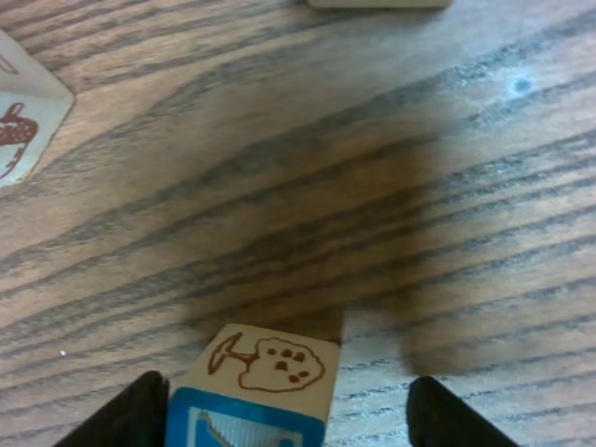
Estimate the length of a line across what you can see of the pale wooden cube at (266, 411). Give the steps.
Actual size ≈ 3.0 cm
Edge pixels: (171, 398), (326, 420)
Apparent size = sqrt((326 - 171)^2 + (420 - 398)^2) = 157 px
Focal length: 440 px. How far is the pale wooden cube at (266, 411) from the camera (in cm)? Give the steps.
Depth = focal length * actual size / apparent size = 440 * 3.0 / 157 = 8.4 cm
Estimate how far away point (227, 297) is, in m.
0.111
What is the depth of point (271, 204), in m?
0.104
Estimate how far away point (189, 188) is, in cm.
10.7
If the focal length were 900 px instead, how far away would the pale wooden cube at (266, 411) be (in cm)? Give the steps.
Depth = focal length * actual size / apparent size = 900 * 3.0 / 157 = 17.2 cm
